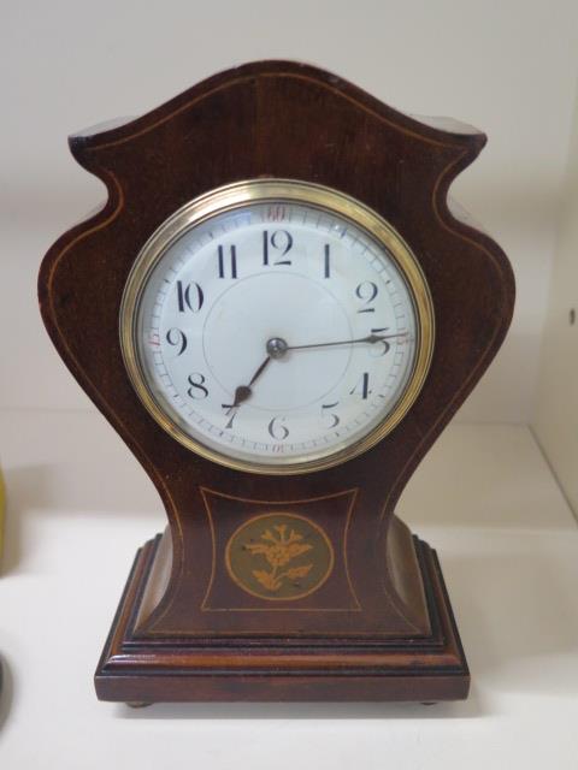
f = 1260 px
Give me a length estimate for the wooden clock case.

~232 millimeters

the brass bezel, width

~105 millimeters

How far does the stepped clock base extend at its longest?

~142 millimeters

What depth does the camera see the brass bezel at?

~418 millimeters

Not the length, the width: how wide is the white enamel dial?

~98 millimeters

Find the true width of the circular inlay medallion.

~41 millimeters

